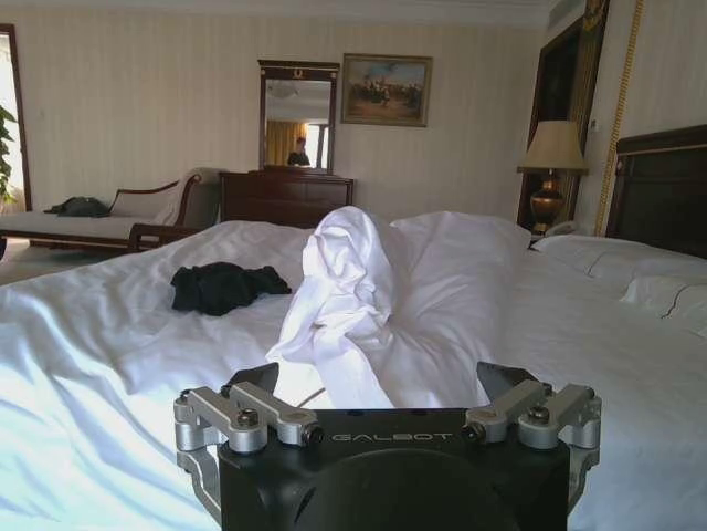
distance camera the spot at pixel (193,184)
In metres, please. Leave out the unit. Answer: 3.544
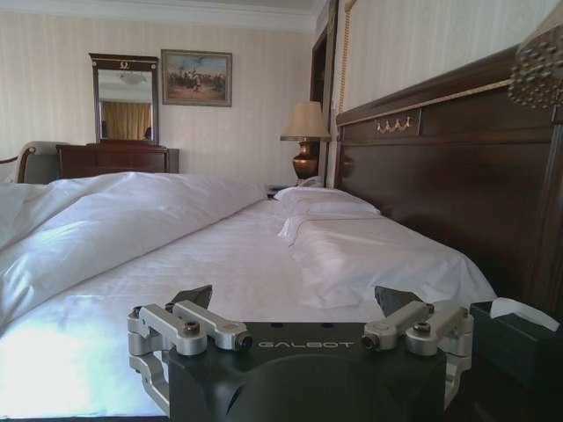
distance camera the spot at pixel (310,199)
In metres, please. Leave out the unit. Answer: 1.818
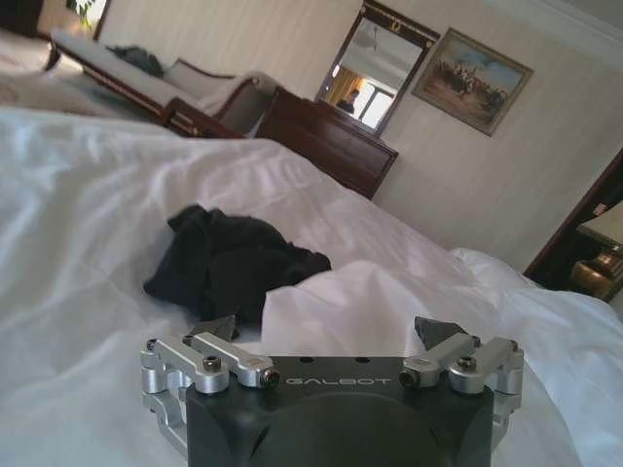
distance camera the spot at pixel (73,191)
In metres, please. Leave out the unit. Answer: 0.476
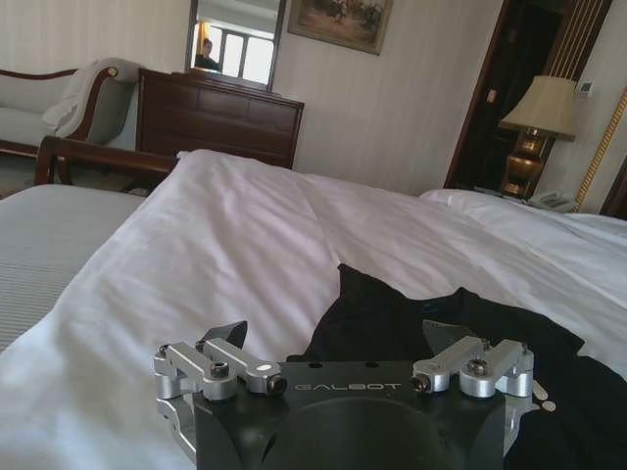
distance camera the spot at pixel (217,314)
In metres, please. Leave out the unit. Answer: 0.474
